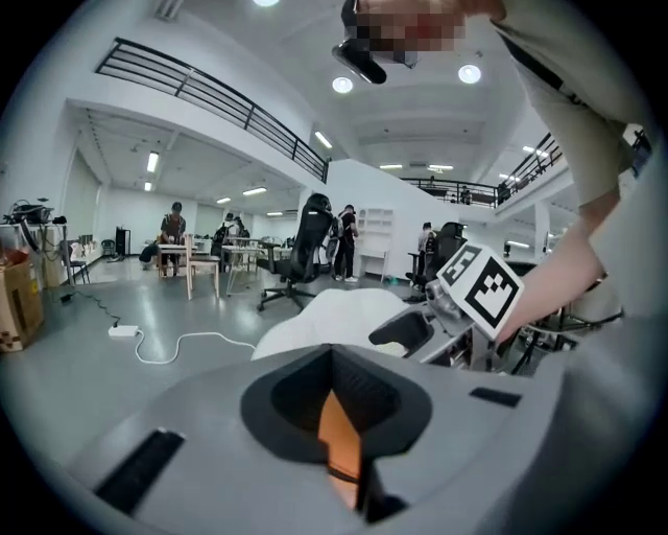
Which of the spot at pixel (439, 144) and the spot at pixel (387, 277) is at the front, depth-wise? The spot at pixel (387, 277).
Is the separation between the spot at pixel (205, 180) and the camera under 3m? Write 1 for yes and 0 for no. 0
Depth order question: does the spot at pixel (301, 274) come after the spot at pixel (438, 264) going away from the camera? Write 1 for yes and 0 for no. 0
